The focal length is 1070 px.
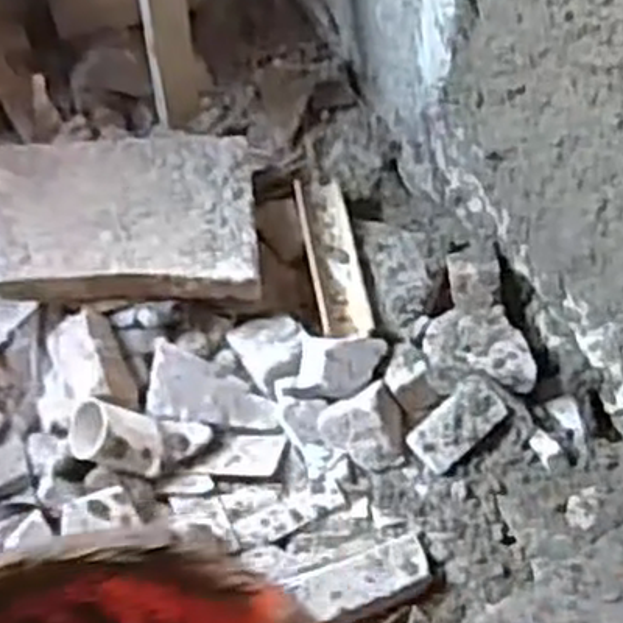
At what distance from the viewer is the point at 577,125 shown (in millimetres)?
1290

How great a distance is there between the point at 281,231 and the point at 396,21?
371mm

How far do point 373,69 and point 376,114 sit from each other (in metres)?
0.07

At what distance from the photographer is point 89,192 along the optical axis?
65.38 inches

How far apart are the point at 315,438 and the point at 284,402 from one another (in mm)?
72

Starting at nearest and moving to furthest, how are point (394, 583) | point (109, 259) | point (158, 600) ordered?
1. point (158, 600)
2. point (394, 583)
3. point (109, 259)

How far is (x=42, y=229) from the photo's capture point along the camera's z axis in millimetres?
1627

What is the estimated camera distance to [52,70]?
1896 mm

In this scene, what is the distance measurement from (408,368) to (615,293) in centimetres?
33.8

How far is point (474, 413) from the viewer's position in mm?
1541

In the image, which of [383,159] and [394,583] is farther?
[383,159]

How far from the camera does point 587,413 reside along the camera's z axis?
5.131ft

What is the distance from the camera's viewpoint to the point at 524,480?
1.52 metres

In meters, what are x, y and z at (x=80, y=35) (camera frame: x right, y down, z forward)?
(-0.402, -0.481, 1.915)

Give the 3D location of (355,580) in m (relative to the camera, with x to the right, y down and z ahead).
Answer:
(0.062, 0.374, 1.463)

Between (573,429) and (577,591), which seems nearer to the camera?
(577,591)

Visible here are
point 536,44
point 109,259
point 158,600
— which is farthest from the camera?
point 109,259

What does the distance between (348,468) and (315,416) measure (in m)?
0.09

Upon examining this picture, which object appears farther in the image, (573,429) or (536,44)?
(573,429)

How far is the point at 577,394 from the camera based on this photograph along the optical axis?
157.1 cm

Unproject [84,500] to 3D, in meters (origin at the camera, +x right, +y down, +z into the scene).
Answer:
(-0.320, 0.268, 1.513)

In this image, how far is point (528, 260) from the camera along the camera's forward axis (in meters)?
1.60

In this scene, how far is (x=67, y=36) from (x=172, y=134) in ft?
1.13
